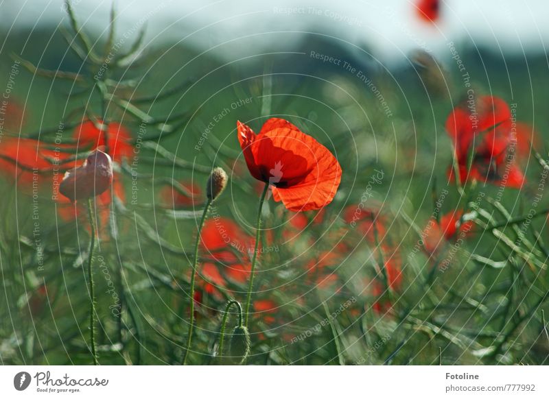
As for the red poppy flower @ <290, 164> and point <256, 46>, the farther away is point <256, 46>.
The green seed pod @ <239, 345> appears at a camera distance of 63 centimetres.
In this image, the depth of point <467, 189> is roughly 68 centimetres.
